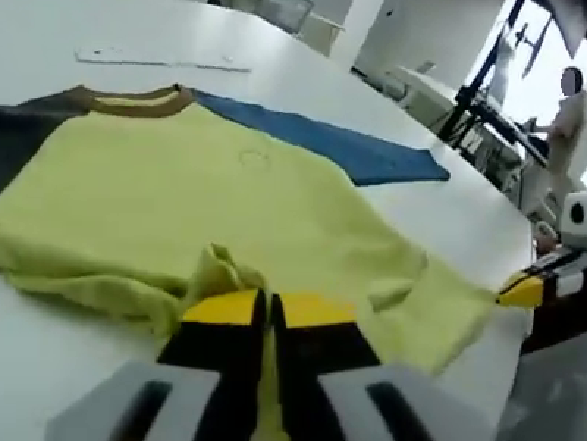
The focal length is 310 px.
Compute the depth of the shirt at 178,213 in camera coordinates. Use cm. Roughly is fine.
The depth of the shirt at 178,213 is 20 cm.
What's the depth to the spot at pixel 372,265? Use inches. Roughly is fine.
The spot at pixel 372,265 lies at roughly 10 in from the camera.
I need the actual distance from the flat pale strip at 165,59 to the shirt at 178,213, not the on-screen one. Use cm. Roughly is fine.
The Euclidean distance from the flat pale strip at 165,59 to the shirt at 178,213 measures 31 cm.
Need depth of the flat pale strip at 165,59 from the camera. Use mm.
In camera coordinates, the flat pale strip at 165,59 has a depth of 383 mm.
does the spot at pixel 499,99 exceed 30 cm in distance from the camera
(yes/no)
yes
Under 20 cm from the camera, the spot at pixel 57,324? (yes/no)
yes
